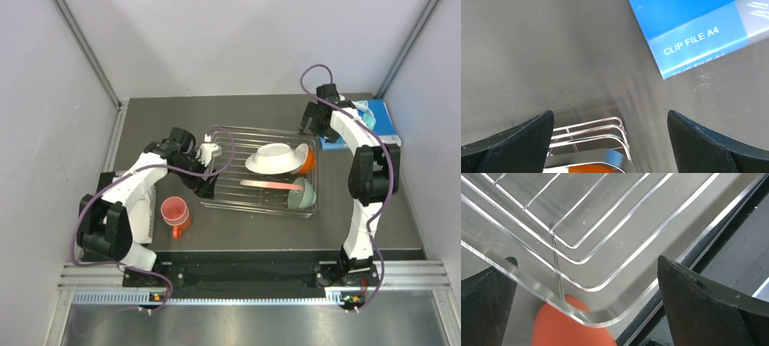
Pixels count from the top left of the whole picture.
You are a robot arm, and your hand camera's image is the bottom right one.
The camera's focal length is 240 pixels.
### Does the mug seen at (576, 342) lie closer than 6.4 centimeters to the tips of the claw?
no

